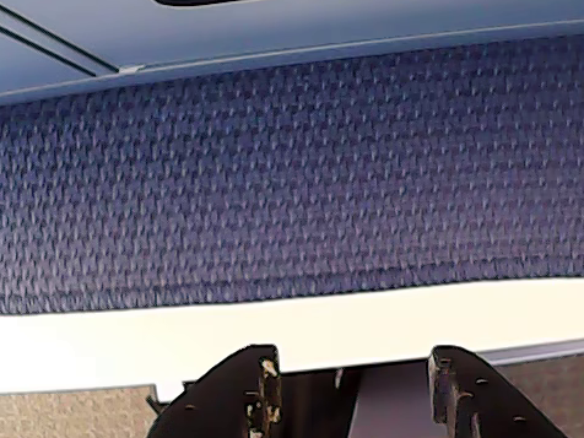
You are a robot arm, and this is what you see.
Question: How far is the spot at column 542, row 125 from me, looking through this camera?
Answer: It's roughly 14.9 inches from the lens.

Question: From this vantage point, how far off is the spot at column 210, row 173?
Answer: About 15.7 inches.

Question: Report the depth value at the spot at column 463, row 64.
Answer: About 15.0 inches from the camera.

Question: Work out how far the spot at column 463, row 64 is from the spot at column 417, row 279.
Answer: About 4.2 inches apart.

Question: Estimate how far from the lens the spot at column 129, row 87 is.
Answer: I'd say 15.8 inches.

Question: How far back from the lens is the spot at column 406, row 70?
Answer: 15.1 inches or so.

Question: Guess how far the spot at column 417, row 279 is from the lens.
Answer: Around 15.6 inches.

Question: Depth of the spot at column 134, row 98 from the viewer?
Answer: Roughly 15.8 inches.

